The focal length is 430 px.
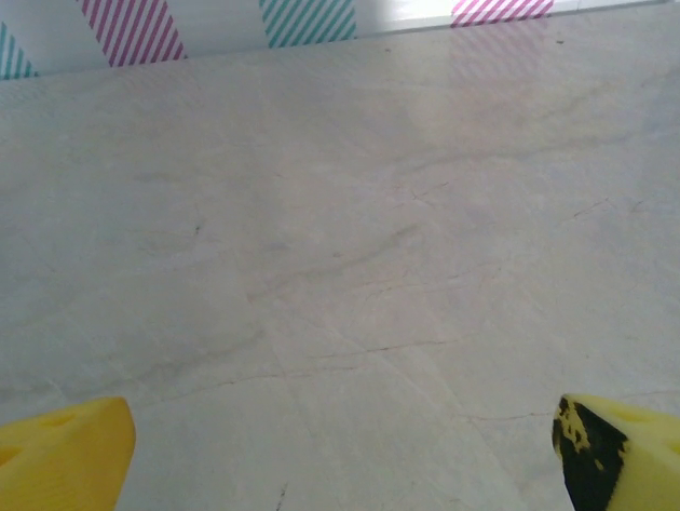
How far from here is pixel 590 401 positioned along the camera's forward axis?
3.30 inches

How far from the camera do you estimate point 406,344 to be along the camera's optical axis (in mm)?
182

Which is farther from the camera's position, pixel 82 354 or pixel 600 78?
pixel 600 78

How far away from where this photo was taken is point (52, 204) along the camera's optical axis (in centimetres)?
28.2

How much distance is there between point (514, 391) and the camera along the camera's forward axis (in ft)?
0.536

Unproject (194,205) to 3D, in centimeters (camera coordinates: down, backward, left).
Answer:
(-3.1, -26.2, 9.0)

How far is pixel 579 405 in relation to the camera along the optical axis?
0.085 metres

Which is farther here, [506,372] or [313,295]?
[313,295]

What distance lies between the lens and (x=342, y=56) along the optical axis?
36.9 cm

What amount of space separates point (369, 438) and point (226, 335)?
81 millimetres

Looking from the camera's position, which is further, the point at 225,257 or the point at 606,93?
the point at 606,93

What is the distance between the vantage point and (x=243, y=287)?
214mm

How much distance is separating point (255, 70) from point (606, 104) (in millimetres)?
275

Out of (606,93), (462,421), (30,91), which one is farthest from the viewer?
(30,91)

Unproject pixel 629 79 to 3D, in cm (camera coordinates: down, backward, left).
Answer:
(-12.1, -29.2, -20.0)

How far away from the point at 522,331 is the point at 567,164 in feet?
0.387

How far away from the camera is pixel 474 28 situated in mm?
373

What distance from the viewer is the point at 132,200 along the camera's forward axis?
10.79 inches

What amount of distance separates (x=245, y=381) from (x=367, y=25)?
0.354 meters

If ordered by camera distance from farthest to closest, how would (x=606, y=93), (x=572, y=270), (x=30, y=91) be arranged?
(x=30, y=91)
(x=606, y=93)
(x=572, y=270)

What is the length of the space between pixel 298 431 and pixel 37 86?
1.468ft

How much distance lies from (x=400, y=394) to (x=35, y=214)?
265 mm

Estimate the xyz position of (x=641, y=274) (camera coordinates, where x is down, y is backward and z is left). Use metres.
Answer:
(0.009, -0.190, -0.135)
